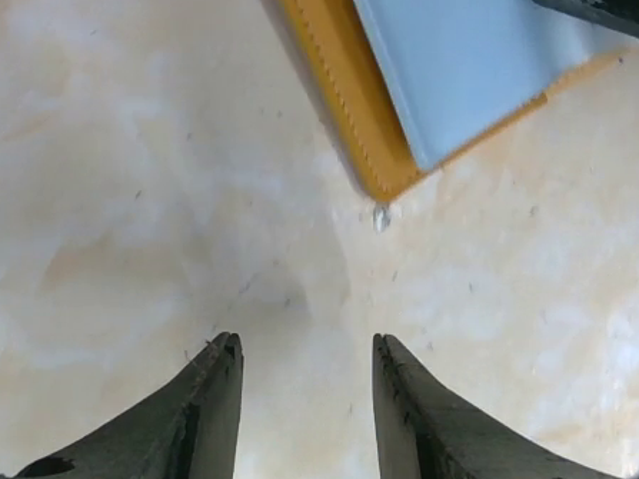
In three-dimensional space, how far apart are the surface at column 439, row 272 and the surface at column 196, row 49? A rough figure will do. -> Roughly 9 cm in a straight line.
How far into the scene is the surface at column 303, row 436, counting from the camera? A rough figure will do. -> The depth is 18 cm.
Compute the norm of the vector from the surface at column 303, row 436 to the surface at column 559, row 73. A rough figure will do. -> About 13 cm, straight-line.
